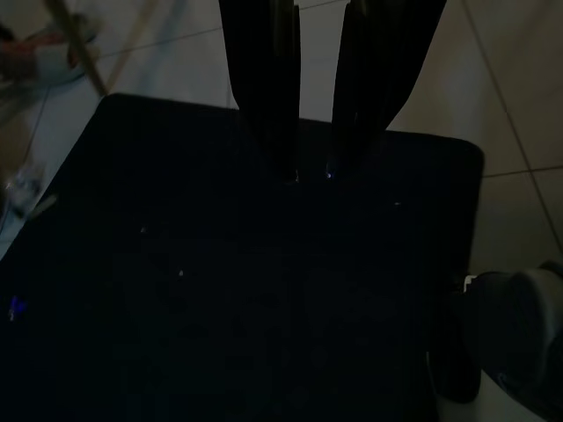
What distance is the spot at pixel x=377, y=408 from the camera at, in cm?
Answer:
Around 50.9 centimeters
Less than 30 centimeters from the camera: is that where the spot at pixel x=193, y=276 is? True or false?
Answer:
False
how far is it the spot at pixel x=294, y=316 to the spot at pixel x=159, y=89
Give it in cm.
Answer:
Around 72.3 centimeters
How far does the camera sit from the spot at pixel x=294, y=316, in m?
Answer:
Around 0.599 meters
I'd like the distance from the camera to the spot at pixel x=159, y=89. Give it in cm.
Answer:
Around 95.1 centimeters
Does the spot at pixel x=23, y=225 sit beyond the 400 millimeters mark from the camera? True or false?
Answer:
True
